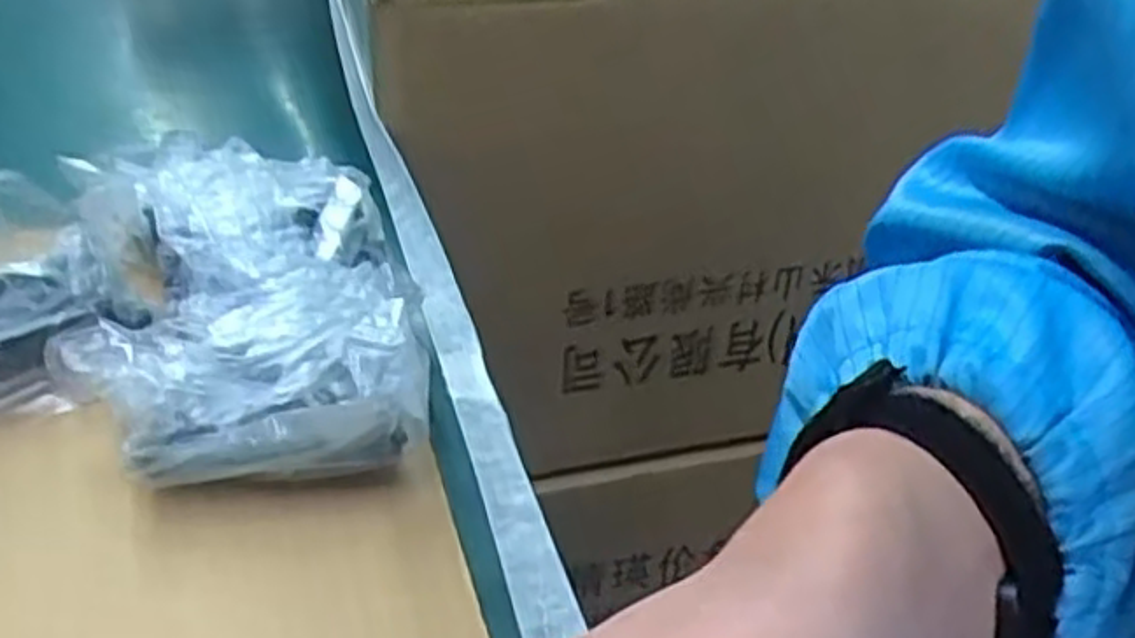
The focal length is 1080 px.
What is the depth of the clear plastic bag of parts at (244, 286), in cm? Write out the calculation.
Edges: (47, 346), (427, 348)
Real span ≈ 11.8 cm
Span in the image = √((427 - 47)² + (348 - 346)²) = 380 px
Depth = focal length · real span / span in the image = 1080 · 11.8 / 380 = 33.5 cm
